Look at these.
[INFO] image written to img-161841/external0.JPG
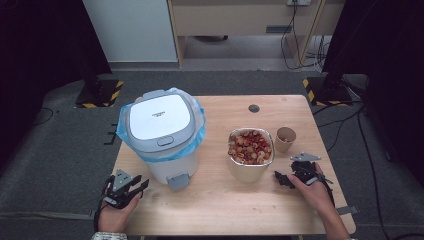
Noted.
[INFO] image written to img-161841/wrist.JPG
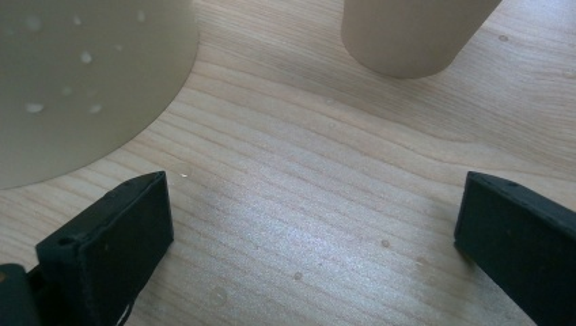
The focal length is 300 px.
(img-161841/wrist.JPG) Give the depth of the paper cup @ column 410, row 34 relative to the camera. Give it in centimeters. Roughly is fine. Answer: 11 cm
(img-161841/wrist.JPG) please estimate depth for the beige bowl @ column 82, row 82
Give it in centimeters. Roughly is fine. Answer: 8 cm
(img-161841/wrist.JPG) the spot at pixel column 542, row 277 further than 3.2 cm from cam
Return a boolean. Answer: True
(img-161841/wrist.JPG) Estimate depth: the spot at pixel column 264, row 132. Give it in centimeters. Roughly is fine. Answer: 11 cm
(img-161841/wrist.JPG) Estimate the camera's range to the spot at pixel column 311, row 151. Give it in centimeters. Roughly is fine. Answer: 11 cm
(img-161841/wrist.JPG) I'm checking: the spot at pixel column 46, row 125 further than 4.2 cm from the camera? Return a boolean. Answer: True
